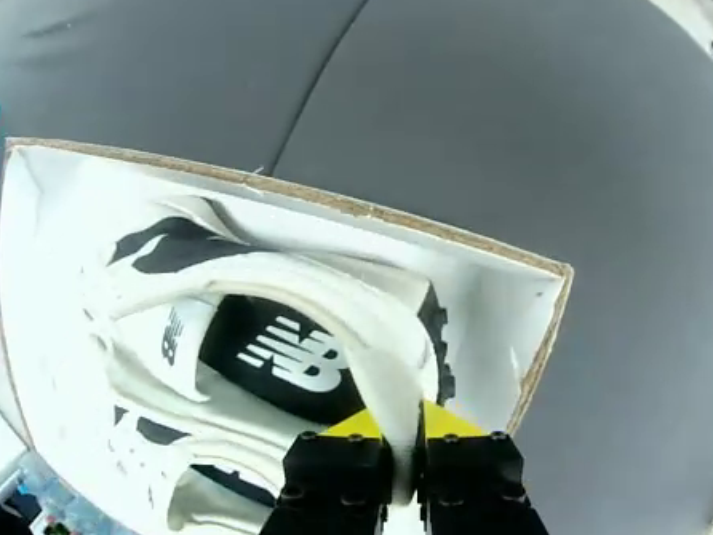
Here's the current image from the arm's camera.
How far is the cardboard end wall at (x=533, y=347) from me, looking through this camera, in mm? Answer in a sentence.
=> From where the picture was taken, the cardboard end wall at (x=533, y=347) is about 125 mm away.
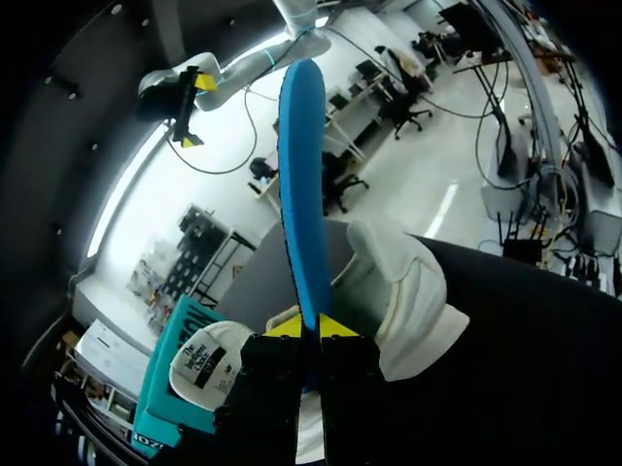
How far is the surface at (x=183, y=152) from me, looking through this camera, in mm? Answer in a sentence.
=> From where the picture was taken, the surface at (x=183, y=152) is about 2407 mm away.
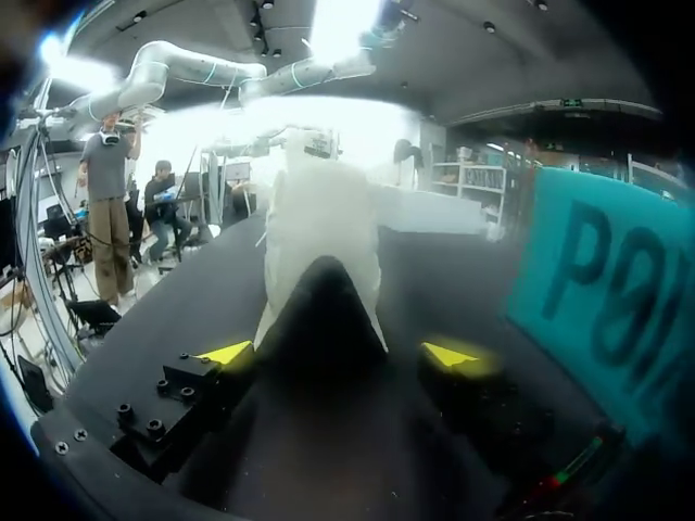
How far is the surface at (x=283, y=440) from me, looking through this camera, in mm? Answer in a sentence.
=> From where the picture was taken, the surface at (x=283, y=440) is about 85 mm away.
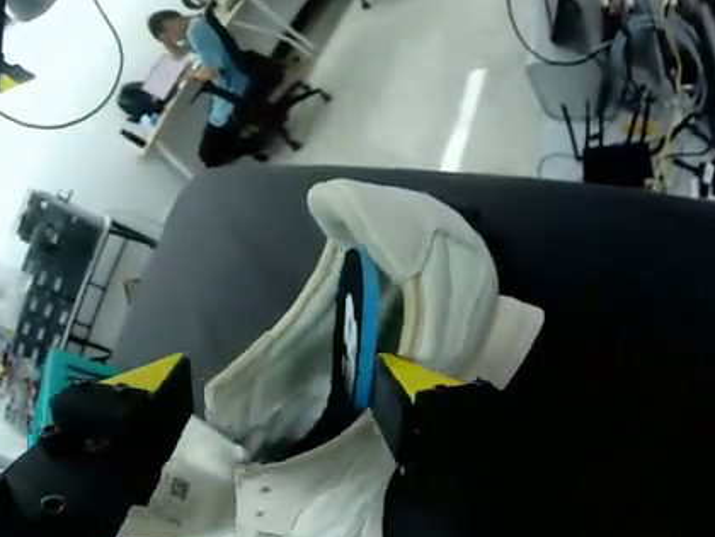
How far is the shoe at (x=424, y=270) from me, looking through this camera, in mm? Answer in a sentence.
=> From where the picture was taken, the shoe at (x=424, y=270) is about 123 mm away.
